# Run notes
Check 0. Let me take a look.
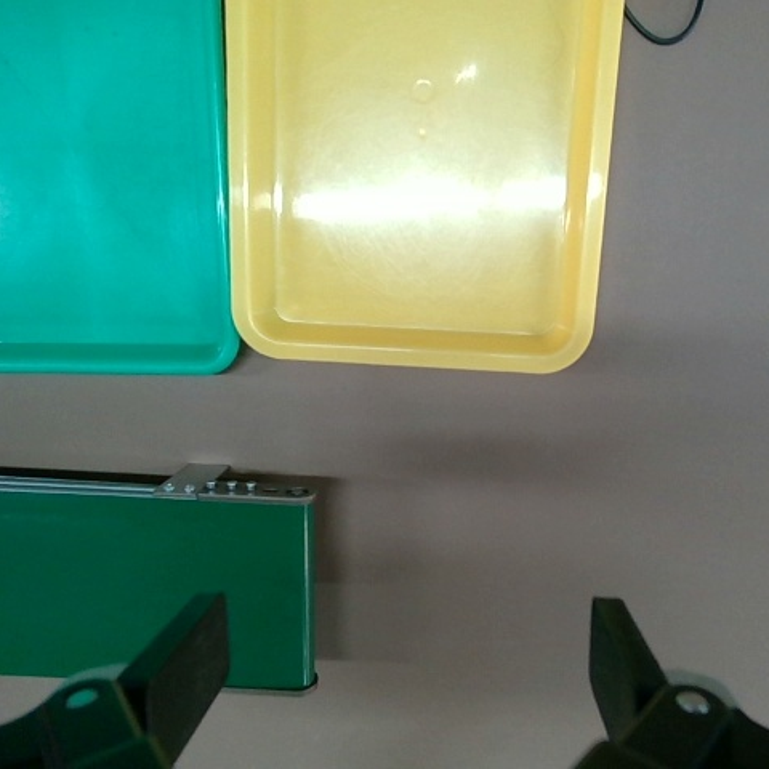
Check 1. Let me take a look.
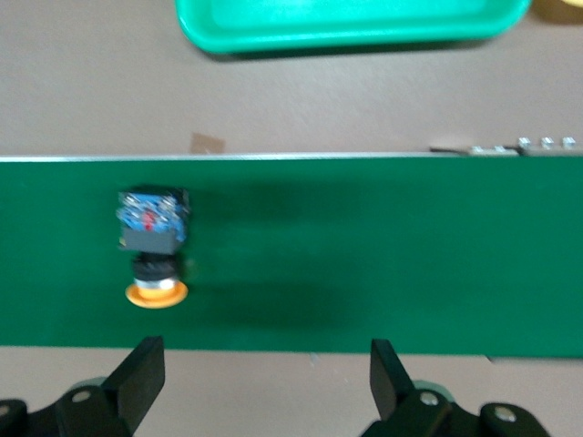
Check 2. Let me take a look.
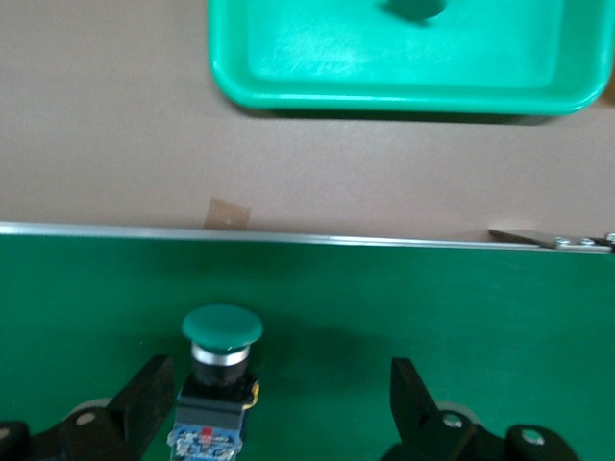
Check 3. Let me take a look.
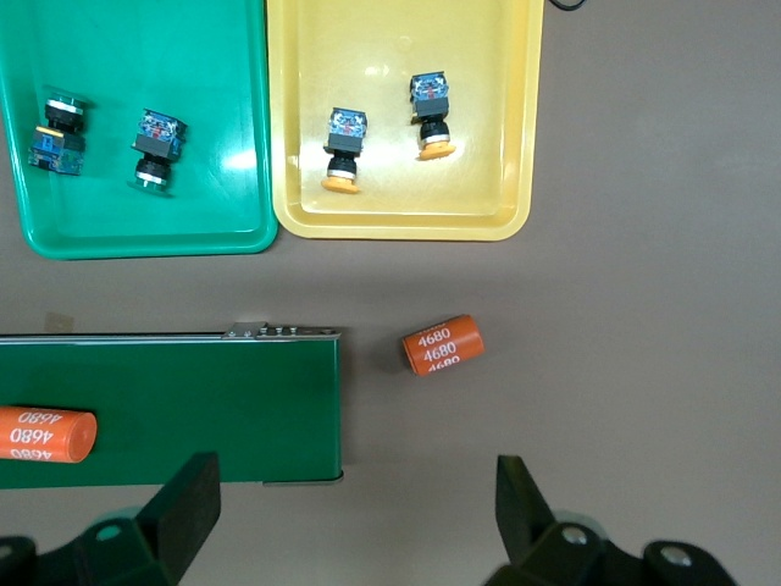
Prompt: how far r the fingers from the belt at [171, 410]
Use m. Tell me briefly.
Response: Approximately 0.369 m.

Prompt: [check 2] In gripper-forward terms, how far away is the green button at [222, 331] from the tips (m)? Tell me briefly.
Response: 0.023 m or so.

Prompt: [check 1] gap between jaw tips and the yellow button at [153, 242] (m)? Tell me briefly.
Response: The yellow button at [153, 242] is 0.117 m away.

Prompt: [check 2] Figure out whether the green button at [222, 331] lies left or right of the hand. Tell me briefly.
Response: Left, that's it.

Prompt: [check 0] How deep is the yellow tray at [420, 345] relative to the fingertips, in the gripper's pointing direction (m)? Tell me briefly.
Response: About 0.309 m, forward only.

